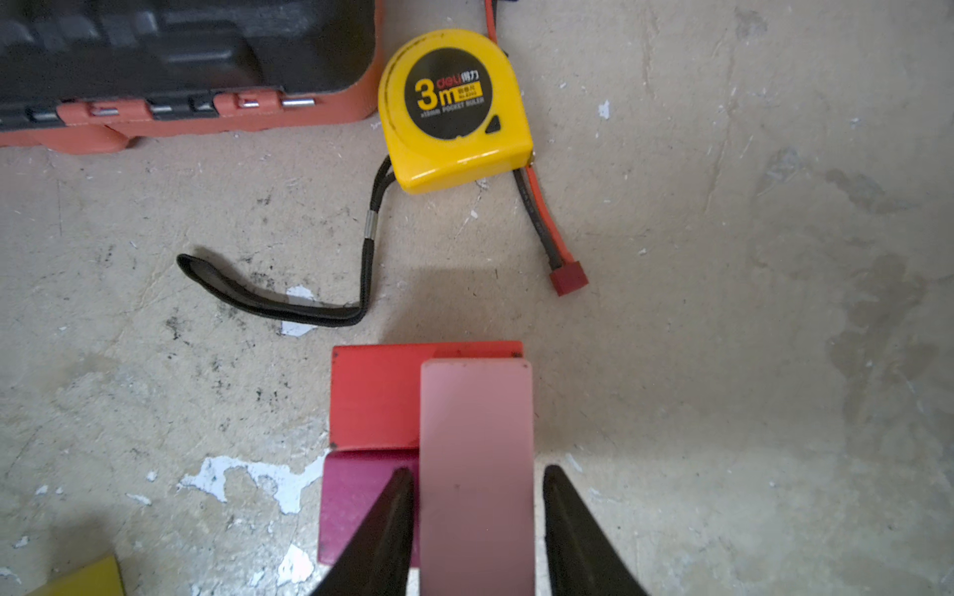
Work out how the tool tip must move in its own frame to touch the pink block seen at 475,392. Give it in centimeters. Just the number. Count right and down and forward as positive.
+0.1, -2.6, +0.7
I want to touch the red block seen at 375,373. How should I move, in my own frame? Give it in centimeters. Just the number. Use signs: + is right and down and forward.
-2.9, -2.1, +2.0
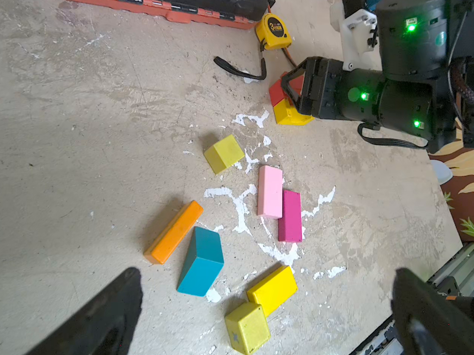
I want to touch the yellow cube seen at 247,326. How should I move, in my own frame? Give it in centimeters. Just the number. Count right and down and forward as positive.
-1.7, +17.0, +8.1
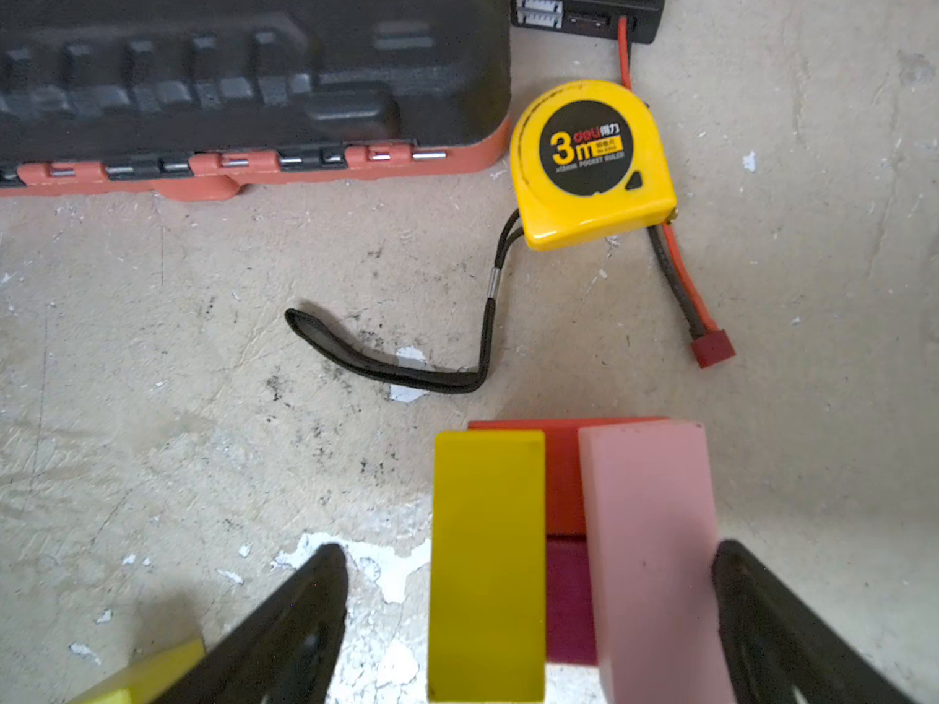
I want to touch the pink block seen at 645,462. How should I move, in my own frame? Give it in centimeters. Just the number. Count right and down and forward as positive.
+3.1, -1.3, +1.7
